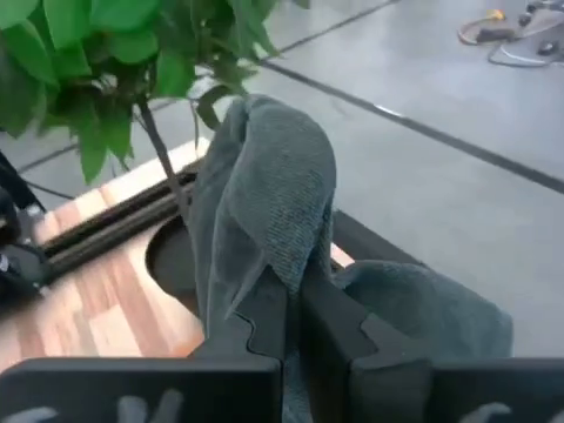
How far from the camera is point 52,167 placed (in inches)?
98.94

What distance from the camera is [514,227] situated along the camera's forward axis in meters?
1.50

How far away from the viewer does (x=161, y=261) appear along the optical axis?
0.40 metres

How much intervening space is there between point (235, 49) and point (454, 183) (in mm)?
1683

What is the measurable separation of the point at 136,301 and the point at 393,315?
1.404 feet

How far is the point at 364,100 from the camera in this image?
235.3 centimetres

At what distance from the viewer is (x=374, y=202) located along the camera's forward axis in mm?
1703

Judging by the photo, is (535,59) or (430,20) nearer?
(535,59)

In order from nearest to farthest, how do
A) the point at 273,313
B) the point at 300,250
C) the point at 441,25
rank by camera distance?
1. the point at 273,313
2. the point at 300,250
3. the point at 441,25

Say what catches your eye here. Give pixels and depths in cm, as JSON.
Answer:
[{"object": "carried hat", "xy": [279, 173], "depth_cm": 10.5}]

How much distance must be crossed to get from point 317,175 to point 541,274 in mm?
1513

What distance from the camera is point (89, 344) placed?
0.44 meters

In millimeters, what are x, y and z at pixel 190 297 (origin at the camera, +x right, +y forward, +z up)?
(-91, 376, -86)

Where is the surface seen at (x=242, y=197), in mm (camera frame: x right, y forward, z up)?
(-11, 107, 4)

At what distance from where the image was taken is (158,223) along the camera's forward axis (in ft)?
1.93

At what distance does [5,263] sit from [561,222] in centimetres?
172.5

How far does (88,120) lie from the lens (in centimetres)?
20.5

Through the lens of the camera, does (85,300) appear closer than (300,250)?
No
